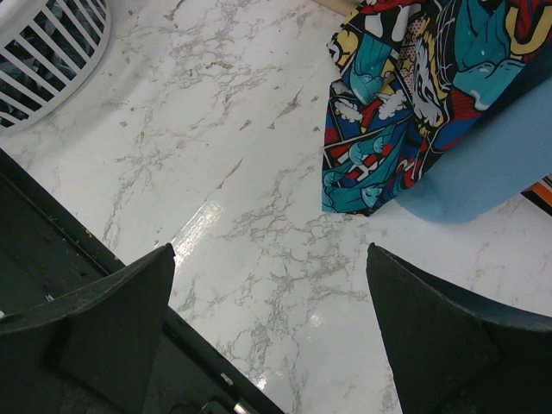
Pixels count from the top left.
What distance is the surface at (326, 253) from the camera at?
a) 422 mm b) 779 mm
a)

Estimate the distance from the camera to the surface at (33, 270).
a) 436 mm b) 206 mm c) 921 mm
a)

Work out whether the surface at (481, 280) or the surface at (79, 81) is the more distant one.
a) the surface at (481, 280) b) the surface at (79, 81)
b)

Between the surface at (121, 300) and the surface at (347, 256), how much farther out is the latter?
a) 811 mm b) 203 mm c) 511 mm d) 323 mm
d)

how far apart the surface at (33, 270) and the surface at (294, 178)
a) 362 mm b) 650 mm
a)

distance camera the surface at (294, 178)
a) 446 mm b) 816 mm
a)

